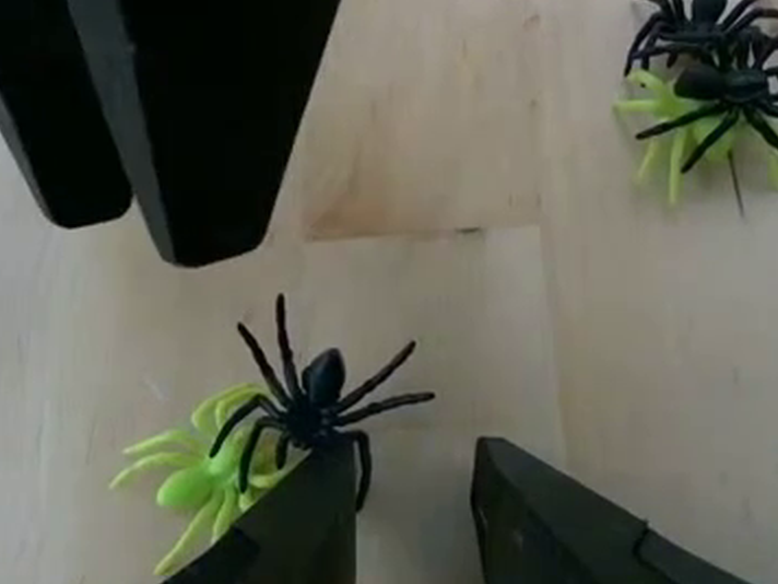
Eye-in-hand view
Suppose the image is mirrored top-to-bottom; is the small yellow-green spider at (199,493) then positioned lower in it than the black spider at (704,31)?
No.
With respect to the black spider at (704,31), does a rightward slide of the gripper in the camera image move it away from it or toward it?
Toward it.
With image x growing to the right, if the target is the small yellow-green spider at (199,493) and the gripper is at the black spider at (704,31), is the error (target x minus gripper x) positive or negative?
Negative.
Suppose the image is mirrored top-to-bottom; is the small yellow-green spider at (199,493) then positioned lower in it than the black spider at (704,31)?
No.
